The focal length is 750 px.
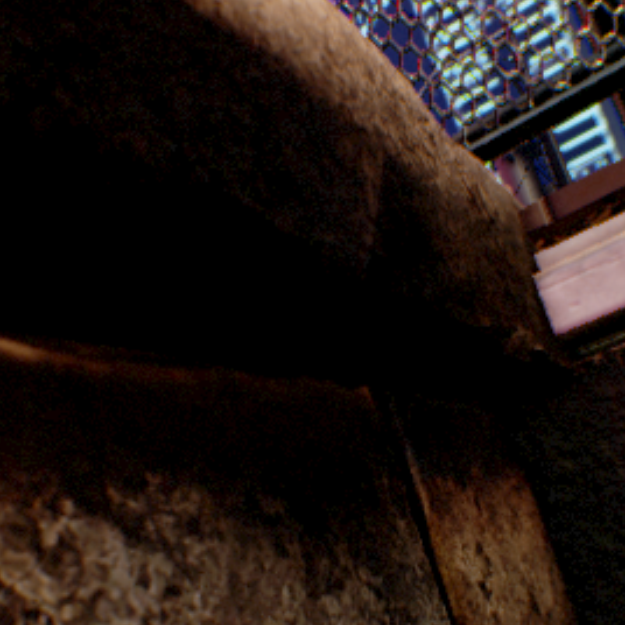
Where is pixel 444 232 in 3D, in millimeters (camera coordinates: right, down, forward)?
(161, -91, 914)

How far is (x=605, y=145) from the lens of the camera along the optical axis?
72.5m

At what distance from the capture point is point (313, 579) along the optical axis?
0.67m

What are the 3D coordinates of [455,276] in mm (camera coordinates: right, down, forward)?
(170, -38, 878)

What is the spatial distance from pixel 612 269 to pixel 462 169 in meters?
0.33

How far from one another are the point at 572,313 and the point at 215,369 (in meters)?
0.79

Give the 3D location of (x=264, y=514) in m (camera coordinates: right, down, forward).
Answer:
(-0.04, 0.18, 0.65)

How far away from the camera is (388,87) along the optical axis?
37.9 inches

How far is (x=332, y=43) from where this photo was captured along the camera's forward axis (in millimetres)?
831

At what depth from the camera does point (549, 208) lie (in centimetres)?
142

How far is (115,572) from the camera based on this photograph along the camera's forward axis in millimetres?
491

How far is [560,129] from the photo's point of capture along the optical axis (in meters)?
75.1

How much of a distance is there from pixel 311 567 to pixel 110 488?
0.78ft

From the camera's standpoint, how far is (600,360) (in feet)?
4.45

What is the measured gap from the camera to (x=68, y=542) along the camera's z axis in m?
0.47
